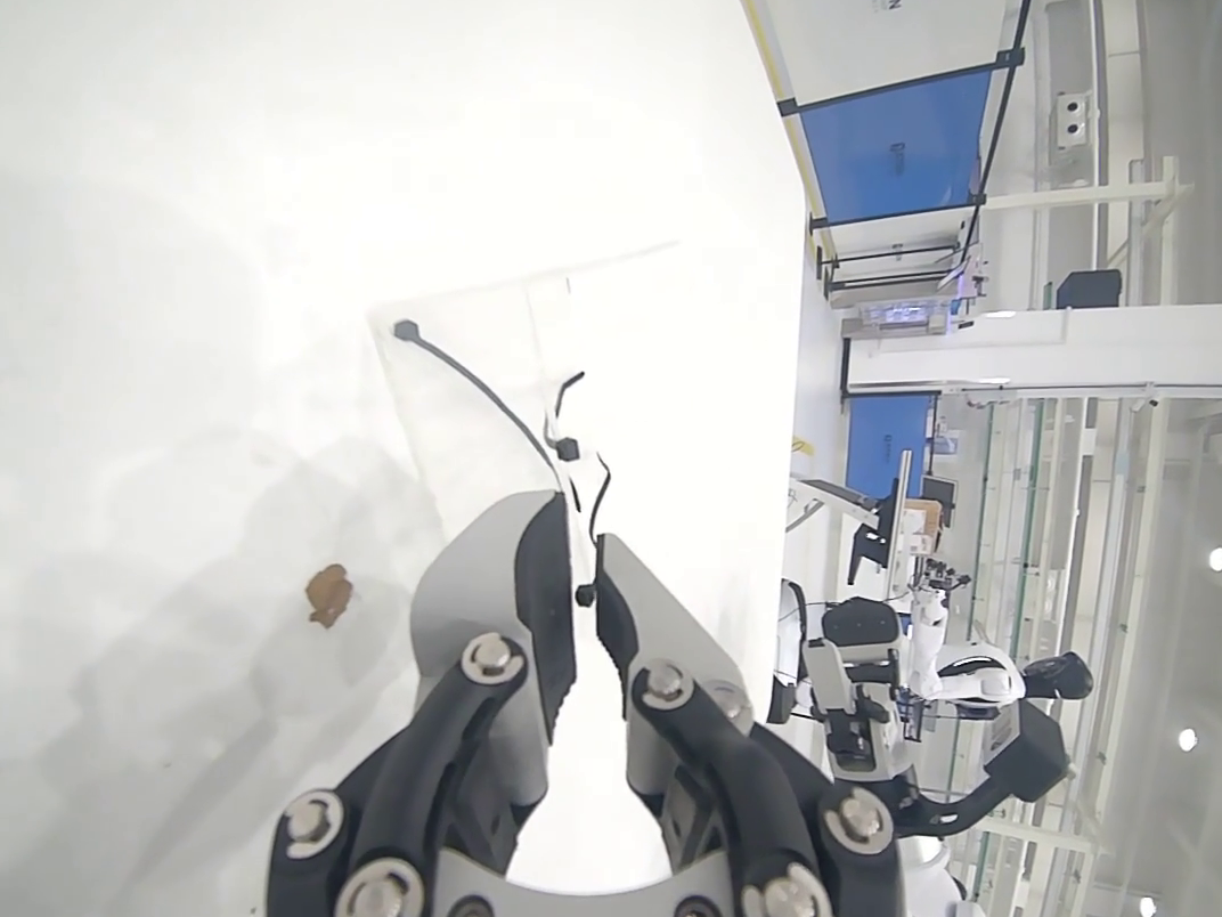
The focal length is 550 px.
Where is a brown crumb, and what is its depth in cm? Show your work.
Pixel: (328, 591)
Edges: (311, 619), (345, 569)
Apparent size = √((345 − 311)² + (619 − 569)²) = 60 px
Physical size ≈ 1.3 cm
Distance = focal length × physical size ÷ apparent size = 550 × 1.3 ÷ 60 = 11.9 cm
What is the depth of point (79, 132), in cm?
7.7
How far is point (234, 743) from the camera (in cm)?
10.8
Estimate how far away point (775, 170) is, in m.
0.46
